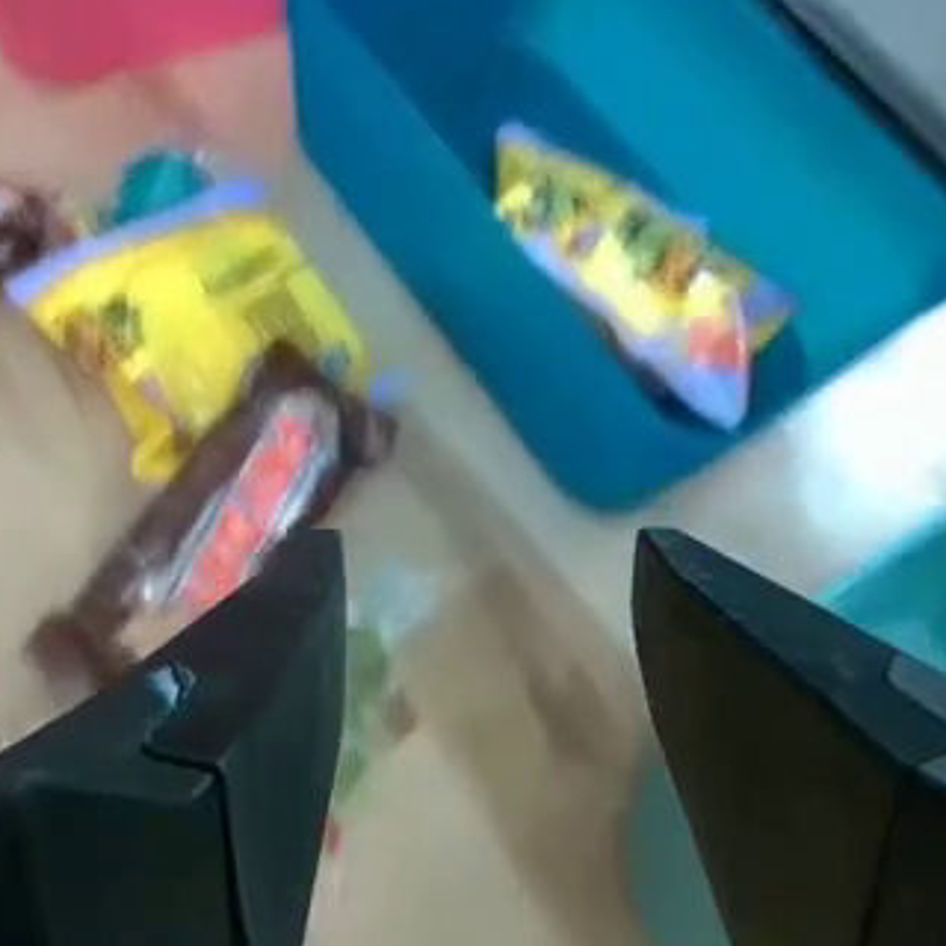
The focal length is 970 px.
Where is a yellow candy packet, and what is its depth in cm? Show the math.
Position in the image: (164, 300)
Opposite edges: (95, 373), (314, 270)
Size in pixels = √((314 − 95)² + (373 − 270)²) = 242 px
Actual size ≈ 6.8 cm
Depth = focal length × actual size ÷ size in pixels = 970 × 6.8 ÷ 242 = 27.3 cm
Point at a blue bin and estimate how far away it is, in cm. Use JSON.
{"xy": [530, 7], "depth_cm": 34.4}
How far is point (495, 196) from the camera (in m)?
0.322
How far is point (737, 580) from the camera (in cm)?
9.3
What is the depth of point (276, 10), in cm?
32.8
